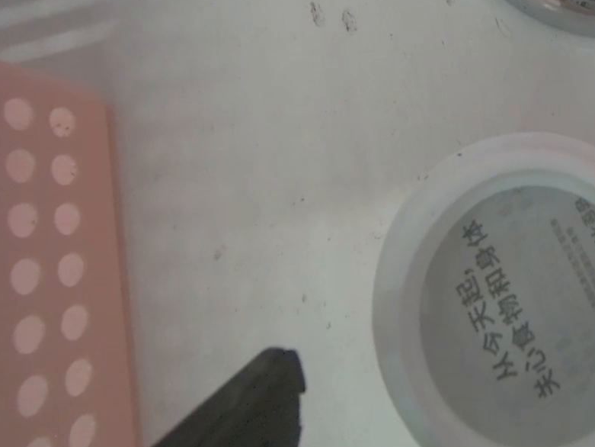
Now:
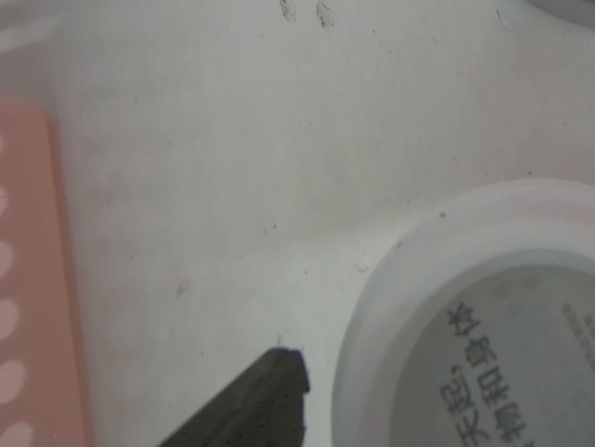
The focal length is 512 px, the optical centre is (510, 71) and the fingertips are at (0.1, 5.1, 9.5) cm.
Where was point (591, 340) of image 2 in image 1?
[572, 246]
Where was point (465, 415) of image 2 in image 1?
[476, 305]
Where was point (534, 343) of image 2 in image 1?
[528, 249]
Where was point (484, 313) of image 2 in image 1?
[491, 228]
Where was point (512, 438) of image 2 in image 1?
[511, 320]
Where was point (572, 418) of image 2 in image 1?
[557, 304]
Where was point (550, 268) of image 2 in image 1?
[542, 189]
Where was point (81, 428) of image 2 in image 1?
[126, 372]
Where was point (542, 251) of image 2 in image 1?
[536, 172]
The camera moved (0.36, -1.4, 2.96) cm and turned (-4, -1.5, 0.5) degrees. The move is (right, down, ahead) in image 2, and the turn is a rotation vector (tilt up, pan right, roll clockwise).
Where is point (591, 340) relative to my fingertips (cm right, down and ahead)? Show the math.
In image 1: (572, 246)
Lens distortion: small
Corrected for the turn = (572, 246) rotated by (4, 1.5, -0.5) degrees = (586, 207)
Disparity in y = 207 − 340 = -133 px
Pixels from centre = 207 − 71 = 136 px
Depth = (focal length × move down − pixels from centre × move ahead) ÷ disparity = (512 × (-1.4) − 136 × 2.96) ÷ (-133) = (-716.8 − 402.56) ÷ (-133) = -1119.36 ÷ (-133) = 8.4 cm
Right of the camera ≈ 1.3 cm
Down from the camera ≈ 4.1 cm
From the fingertips = (right, down, depth) − fingertips = (1.3, 4.1, 8.4) − (0.1, 5.1, 9.5) = (1.2, -1.0, -1.1) cm
Would the fingertips close on that exact spot? maybe
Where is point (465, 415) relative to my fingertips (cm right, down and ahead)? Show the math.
In image 1: (476, 305)
Lens distortion: small
Corrected for the turn = (476, 305) rotated by (4, 1.5, -0.5) degrees = (492, 263)
Disparity in y = 263 − 415 = -152 px
Pixels from centre = 263 − 71 = 192 px
Depth = (focal length × move down − pixels from centre × move ahead) ÷ disparity = (512 × (-1.4) − 192 × 2.96) ÷ (-152) = (-716.8 − 568.32) ÷ (-152) = -1285.12 ÷ (-152) = 8.5 cm
Right of the camera ≈ -0.8 cm
Down from the camera ≈ 5.4 cm
From the fingertips = (right, down, depth) − fingertips = (-0.8, 5.4, 8.5) − (0.1, 5.1, 9.5) = (-0.9, 0.3, -1.0) cm
Would the fingertips close on that exact spot? yes
